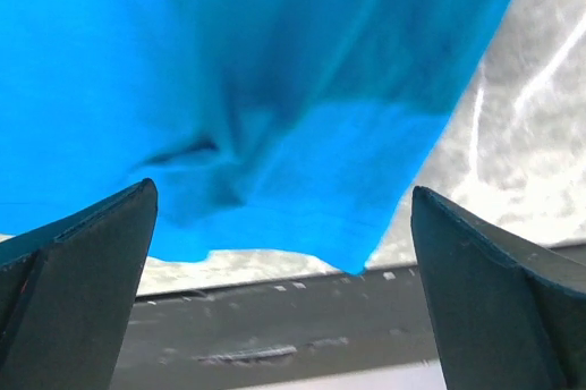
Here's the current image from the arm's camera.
(1) If I wanted my jaws lined up with the bright blue t-shirt at pixel (222, 36), how far would I slide sideways? In mm, please.
Solution: Left by 22 mm.
(2) tcp to the bright blue t-shirt at pixel (222, 36) along the approach axis, how far
In mm, please.
Solution: 45 mm.
(3) In this image, how far are the gripper's fingertips from the dark rail at pixel (280, 331)? In mm, please.
Solution: 166 mm.
